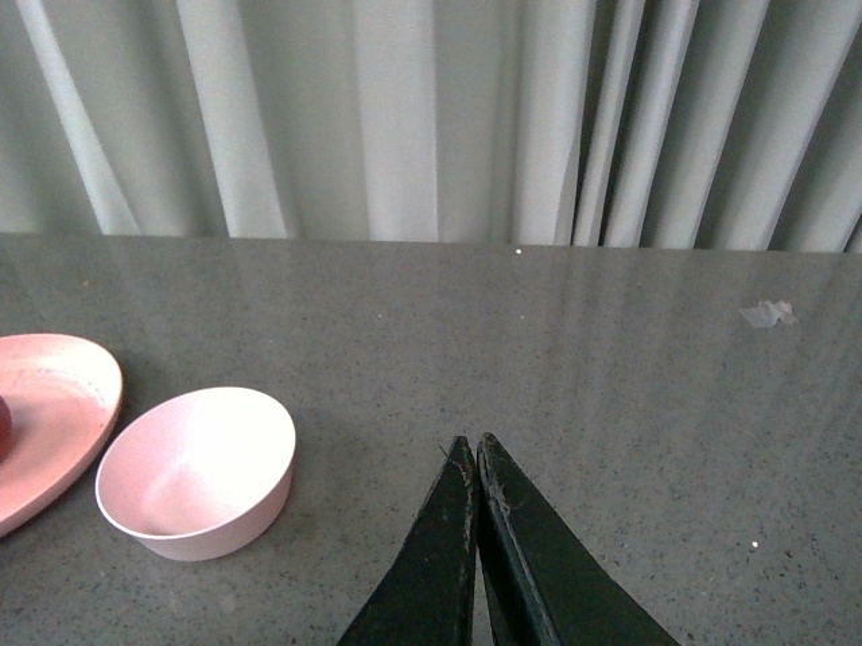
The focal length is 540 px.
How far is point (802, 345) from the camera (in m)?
0.51
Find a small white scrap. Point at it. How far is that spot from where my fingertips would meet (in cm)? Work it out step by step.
Where the fingertips would meet: at (473, 449), depth ≈ 10.0 cm
Small white scrap: at (768, 312), depth ≈ 55.4 cm
Forward = object depth − fingertip depth = 55.4 − 10.0 = 45.4 cm
Right of the fingertips ≈ 34.3 cm
Down from the fingertips ≈ -4.0 cm
Distance = √(forward² + right² + down²) = √(45.4² + 34.3² + (-4.0)²) = 57.0 cm
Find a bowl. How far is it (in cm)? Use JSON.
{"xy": [193, 481], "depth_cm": 36.9}
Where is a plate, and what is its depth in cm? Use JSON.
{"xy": [61, 382], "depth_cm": 45.5}
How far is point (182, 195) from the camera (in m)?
0.70
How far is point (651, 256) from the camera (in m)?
0.67
